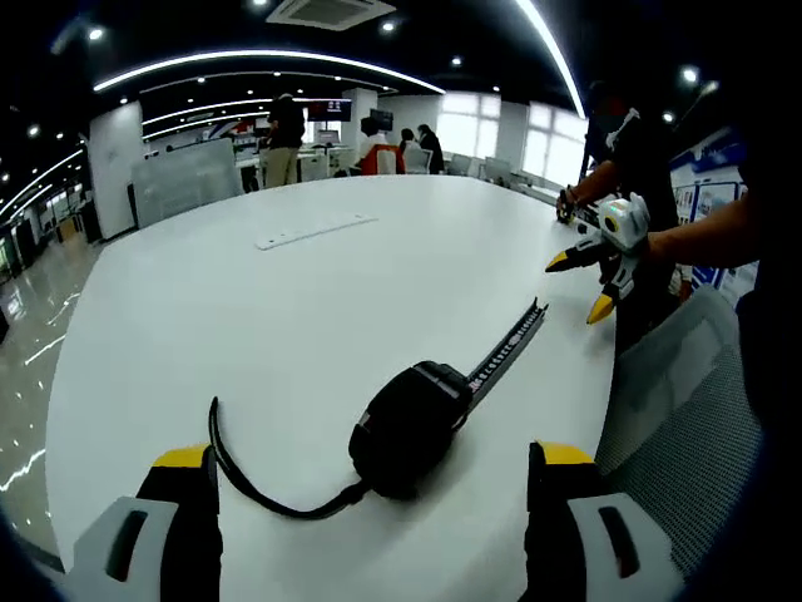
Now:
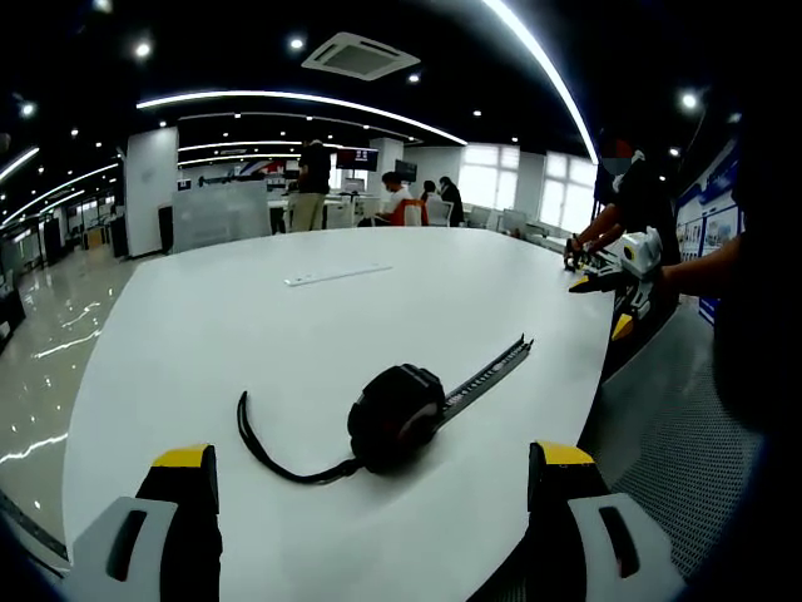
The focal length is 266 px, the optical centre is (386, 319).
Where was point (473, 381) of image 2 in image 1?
[490, 361]
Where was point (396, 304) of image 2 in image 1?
[385, 263]
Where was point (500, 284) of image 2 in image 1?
[496, 236]
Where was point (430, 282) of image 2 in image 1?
[420, 235]
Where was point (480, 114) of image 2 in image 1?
[460, 62]
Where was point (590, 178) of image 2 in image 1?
[578, 131]
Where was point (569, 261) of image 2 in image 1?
[562, 213]
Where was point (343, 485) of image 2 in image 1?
[349, 516]
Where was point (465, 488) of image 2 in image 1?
[492, 501]
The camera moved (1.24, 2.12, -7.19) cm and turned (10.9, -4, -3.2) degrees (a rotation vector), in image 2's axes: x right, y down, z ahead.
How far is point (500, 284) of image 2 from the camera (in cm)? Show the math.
In image 1: (496, 236)
Lens distortion: too large to triangulate
Estimated depth: about 70.3 cm
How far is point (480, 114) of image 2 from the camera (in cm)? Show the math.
In image 1: (460, 62)
Lens distortion: too large to triangulate
Estimated depth: about 390.7 cm
